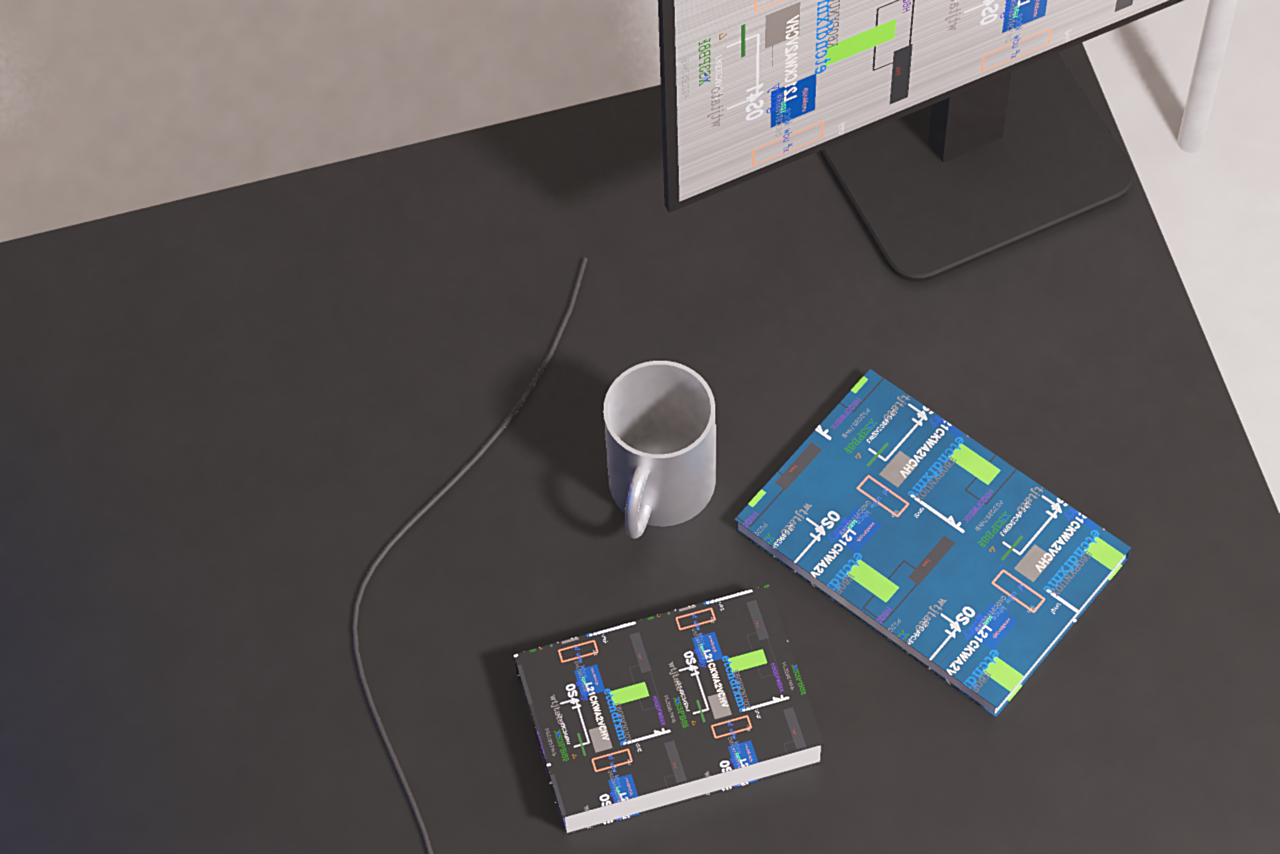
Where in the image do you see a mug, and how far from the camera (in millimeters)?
(660,426), 2412 millimeters

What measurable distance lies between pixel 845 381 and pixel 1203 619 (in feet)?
1.10

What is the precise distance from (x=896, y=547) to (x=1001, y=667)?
12.4 cm

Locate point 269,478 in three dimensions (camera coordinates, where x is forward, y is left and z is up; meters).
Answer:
(2.415, 0.288, -0.040)

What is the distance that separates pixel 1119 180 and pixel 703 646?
54.2cm

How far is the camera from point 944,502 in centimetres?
237.0

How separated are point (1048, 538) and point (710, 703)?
0.29 metres

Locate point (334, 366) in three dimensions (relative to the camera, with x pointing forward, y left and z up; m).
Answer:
(2.462, 0.242, 0.048)

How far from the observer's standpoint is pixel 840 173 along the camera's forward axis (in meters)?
2.52

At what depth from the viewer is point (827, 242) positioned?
8.220 ft

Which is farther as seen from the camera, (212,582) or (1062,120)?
(1062,120)

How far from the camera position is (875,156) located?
8.307ft

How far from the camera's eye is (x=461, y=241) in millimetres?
2515

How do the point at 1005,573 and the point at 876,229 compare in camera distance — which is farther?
the point at 876,229

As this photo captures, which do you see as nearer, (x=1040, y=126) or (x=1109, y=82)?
(x=1040, y=126)

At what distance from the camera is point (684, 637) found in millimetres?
2302

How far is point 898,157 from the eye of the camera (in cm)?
253.1

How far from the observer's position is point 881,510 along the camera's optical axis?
2.37 metres
